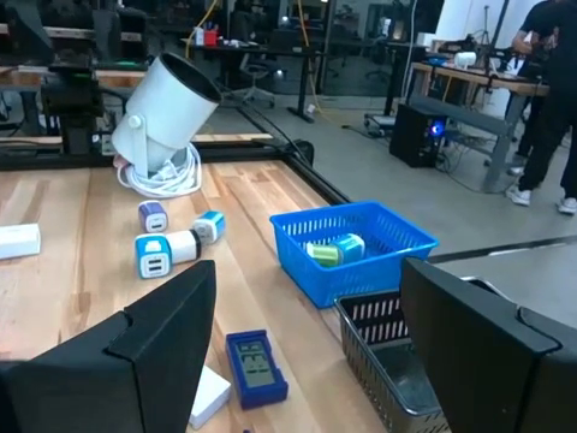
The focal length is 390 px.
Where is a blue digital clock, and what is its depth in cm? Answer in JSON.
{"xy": [261, 384], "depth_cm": 29.3}
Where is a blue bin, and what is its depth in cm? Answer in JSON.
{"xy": [394, 239], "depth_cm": 46.4}
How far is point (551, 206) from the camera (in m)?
3.064
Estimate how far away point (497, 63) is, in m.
3.155
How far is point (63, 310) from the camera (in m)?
0.358
